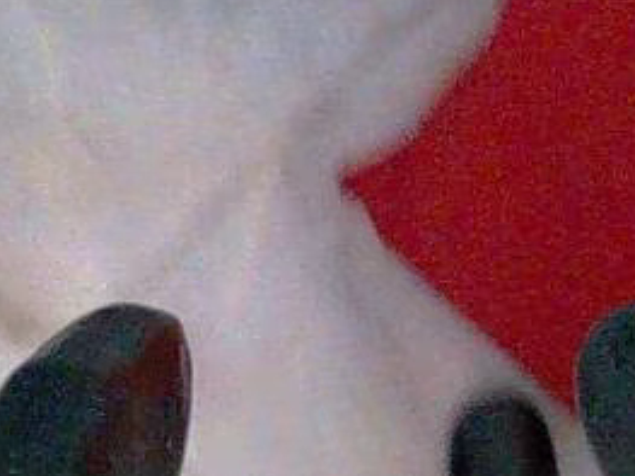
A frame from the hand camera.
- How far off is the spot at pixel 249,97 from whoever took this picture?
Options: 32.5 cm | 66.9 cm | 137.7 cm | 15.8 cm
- 66.9 cm
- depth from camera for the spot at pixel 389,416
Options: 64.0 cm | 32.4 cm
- 64.0 cm
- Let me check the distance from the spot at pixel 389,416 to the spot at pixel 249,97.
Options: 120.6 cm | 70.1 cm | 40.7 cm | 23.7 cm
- 23.7 cm
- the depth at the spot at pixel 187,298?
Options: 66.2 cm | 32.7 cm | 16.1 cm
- 66.2 cm
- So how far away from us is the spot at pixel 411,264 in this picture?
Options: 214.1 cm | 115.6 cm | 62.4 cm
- 62.4 cm
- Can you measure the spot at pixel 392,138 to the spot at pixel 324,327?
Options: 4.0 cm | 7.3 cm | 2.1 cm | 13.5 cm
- 13.5 cm
